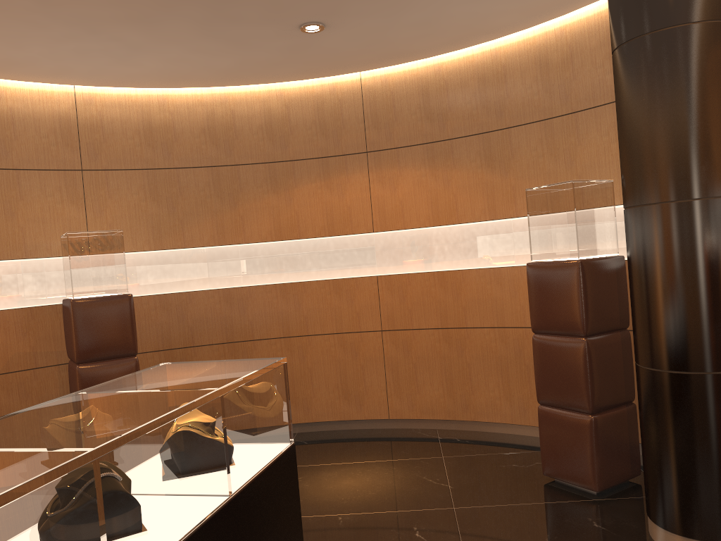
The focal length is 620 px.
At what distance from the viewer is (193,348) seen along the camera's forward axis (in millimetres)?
5821

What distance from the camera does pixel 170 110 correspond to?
577 cm

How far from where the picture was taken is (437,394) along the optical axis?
5.67m

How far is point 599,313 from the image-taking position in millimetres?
3939

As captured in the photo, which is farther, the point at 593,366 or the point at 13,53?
the point at 13,53

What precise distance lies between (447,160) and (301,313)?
1968mm

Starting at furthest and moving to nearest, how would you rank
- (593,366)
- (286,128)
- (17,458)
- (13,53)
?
(286,128) → (13,53) → (593,366) → (17,458)

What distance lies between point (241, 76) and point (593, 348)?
3701mm

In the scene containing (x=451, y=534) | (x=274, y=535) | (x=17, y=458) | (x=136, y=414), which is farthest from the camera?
(x=451, y=534)

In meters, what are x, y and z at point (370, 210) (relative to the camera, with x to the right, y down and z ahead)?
(0.09, -0.55, 5.80)

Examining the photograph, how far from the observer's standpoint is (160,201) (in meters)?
5.74

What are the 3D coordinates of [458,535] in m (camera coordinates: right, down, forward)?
(0.56, 1.51, 3.57)

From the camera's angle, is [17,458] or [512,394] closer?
[17,458]

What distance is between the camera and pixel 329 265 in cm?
590

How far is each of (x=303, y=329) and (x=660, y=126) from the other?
373 cm

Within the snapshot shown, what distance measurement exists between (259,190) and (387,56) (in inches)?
67.0

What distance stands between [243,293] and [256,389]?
360 cm

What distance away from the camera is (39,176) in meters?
5.29

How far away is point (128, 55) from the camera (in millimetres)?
4753

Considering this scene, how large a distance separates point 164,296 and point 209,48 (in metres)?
2.27

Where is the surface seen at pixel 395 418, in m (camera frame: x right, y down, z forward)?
(0.32, 1.37, 5.82)

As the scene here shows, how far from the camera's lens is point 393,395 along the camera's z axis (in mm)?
5815
